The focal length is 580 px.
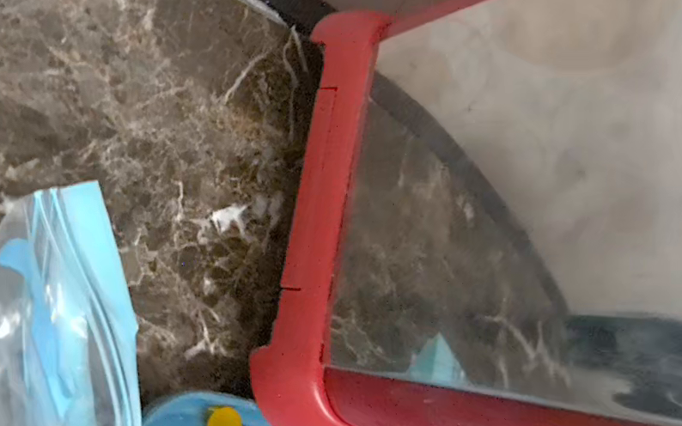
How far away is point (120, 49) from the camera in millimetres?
207

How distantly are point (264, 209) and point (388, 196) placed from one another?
0.054 m

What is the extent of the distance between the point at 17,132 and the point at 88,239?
42 mm

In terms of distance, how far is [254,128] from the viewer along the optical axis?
0.848ft

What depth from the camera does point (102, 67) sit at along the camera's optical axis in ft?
0.656

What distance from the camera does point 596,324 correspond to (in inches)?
7.76

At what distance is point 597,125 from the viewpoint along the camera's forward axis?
0.216 m

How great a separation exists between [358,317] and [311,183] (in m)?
0.055

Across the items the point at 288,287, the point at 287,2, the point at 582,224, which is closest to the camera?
the point at 582,224

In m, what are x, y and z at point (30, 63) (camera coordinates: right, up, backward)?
(-0.104, 0.049, -0.177)

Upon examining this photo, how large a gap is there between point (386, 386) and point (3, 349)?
0.130m

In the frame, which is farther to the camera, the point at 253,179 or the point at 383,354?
the point at 253,179

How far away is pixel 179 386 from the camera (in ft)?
0.716

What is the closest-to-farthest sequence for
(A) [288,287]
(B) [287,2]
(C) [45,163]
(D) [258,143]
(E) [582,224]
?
(C) [45,163] < (E) [582,224] < (A) [288,287] < (D) [258,143] < (B) [287,2]

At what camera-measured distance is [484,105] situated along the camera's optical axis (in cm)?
23.5

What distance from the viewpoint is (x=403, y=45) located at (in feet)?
0.854

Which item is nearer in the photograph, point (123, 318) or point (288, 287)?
point (123, 318)

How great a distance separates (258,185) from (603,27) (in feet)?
0.420

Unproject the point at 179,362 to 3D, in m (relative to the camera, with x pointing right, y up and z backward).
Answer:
(-0.062, -0.055, -0.219)

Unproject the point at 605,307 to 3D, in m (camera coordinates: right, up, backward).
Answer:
(0.069, -0.025, -0.198)

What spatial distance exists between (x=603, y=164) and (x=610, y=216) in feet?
0.050

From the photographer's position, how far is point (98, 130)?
0.197m

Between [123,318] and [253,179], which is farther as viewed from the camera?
[253,179]
